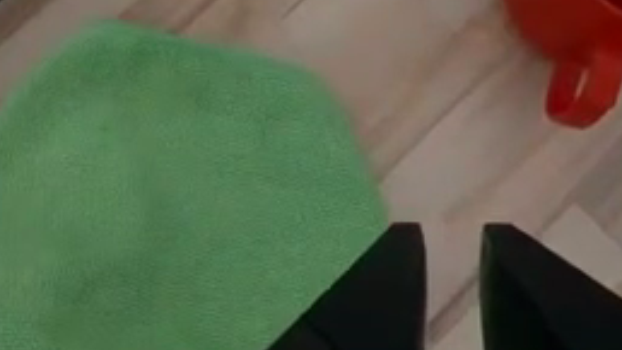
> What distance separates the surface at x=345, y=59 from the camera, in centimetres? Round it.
Approx. 36 centimeters
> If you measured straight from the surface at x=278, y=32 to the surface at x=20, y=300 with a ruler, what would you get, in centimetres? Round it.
Approx. 16 centimeters
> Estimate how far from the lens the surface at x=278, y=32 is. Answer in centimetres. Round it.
Approx. 36 centimeters
